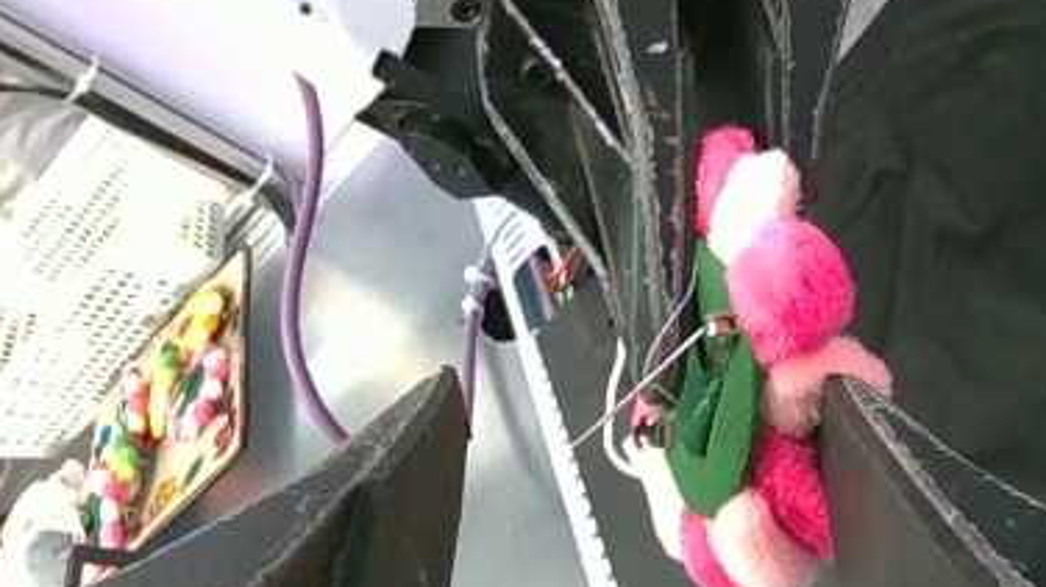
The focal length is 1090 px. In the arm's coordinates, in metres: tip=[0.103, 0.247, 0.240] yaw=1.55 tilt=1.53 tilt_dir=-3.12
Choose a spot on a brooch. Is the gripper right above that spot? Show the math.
Brooch: pixel (760, 374)
Spot straight below the gripper: (693, 429)
Gap right in the image ≈ 0.015 m
Gap up in the image ≈ 0.002 m
Image right, in the arm's axes = (cos(yaw), sin(yaw)) = (cos(1.55), sin(1.55)) = (0.021, 1.000)
Image up, in the arm's axes = (-sin(yaw), cos(yaw)) = (-1.000, 0.021)
Move = gap right × image right + gap up × image up = 0.015 × (0.021, 1.000) + 0.002 × (-1.000, 0.021) = (-0.002, 0.015) m
Goal = tip + move = (0.103, 0.247) + (-0.002, 0.015) = (0.101, 0.262) m
Length of the move = √((-0.002)² + 0.015²) = 0.015 m
Lined up (within 0.02 m)? 0.015 < 0.02, so yes
